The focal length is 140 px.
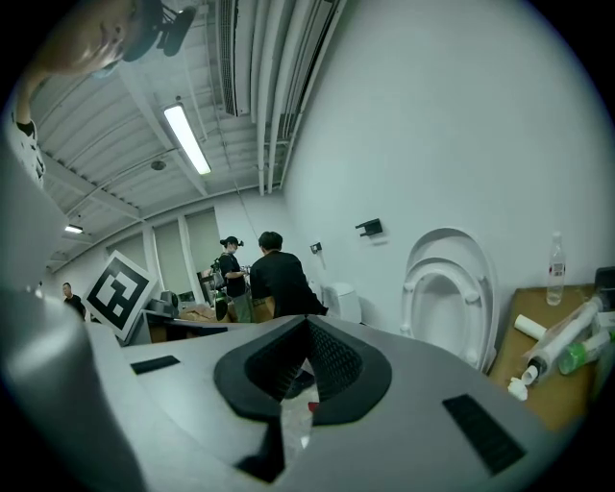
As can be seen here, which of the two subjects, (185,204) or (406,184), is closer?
(406,184)

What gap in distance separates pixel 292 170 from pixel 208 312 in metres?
2.783

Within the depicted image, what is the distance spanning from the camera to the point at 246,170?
8.299 feet

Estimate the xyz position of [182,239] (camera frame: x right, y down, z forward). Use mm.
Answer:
(-2633, -117, 2516)

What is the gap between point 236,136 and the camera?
1.687 meters

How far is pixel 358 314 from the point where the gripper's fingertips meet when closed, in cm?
125.3

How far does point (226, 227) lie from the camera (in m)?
2.813

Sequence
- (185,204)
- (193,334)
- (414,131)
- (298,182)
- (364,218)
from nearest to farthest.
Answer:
(193,334) → (414,131) → (364,218) → (298,182) → (185,204)

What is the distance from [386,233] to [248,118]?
211.8 cm

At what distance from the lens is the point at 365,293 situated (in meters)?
1.286

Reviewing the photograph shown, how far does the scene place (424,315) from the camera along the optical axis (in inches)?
18.02

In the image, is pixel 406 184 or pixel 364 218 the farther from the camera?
pixel 364 218

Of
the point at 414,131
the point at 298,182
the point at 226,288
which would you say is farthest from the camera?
the point at 298,182

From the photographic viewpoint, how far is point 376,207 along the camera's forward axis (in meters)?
0.924

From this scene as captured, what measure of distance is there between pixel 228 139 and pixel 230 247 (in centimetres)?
159.9

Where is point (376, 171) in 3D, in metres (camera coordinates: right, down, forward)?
(0.445, -0.474, 0.822)

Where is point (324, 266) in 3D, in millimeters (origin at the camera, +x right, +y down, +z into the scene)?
(256, 312, 2093)

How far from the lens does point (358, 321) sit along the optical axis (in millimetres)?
1135

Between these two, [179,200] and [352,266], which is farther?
[179,200]

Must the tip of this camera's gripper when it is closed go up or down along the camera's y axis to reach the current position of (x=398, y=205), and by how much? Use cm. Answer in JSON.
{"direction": "up", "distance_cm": 28.7}

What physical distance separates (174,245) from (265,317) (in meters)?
2.563

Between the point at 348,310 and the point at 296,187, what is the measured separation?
78.09 inches

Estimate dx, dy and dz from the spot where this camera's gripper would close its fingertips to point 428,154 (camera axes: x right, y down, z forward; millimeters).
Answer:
(564, -472, 378)

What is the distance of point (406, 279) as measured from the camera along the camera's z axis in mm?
531

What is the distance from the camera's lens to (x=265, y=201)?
3.075 m

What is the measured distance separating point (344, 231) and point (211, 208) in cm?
290.7

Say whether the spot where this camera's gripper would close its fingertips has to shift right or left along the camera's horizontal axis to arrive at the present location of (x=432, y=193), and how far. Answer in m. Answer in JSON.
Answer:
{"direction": "right", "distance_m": 0.600}
